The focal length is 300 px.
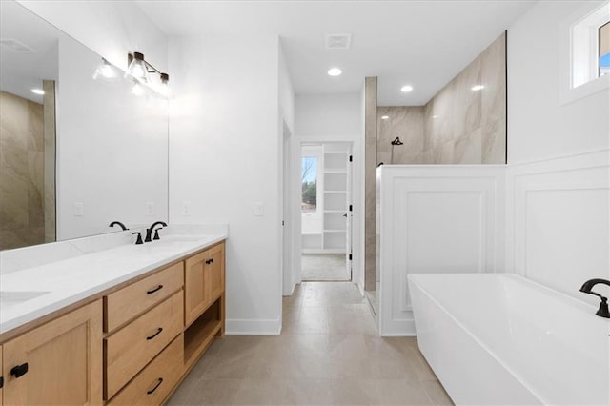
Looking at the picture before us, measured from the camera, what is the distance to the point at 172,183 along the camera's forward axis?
2715 mm

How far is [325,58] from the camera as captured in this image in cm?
309

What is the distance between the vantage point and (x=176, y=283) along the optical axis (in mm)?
1800

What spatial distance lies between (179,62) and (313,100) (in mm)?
1926

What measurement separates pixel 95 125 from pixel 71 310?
1.33 m

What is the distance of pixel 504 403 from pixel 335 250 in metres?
5.32

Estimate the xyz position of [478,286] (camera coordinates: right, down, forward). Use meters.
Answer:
(1.36, 0.65, 2.32)

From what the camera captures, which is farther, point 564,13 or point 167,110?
point 167,110

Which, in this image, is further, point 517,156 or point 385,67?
point 385,67

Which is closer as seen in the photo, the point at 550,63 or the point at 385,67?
the point at 550,63

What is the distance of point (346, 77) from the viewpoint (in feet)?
11.8

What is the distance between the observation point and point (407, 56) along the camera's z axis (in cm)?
310

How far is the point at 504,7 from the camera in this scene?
2.26 metres

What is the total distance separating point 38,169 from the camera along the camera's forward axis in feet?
4.99

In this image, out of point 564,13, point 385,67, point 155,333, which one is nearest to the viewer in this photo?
point 155,333

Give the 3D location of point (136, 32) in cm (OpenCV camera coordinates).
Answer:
(-129, -130, 228)

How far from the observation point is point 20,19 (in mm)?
1436

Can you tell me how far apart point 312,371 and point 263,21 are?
2.73 metres

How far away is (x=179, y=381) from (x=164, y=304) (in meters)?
0.60

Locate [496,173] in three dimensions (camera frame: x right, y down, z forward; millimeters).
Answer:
(1654, -252, 2574)

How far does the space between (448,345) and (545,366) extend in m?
0.59

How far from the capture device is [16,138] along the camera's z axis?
4.63ft

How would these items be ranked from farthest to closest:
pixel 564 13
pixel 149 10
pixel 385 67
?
pixel 385 67
pixel 149 10
pixel 564 13
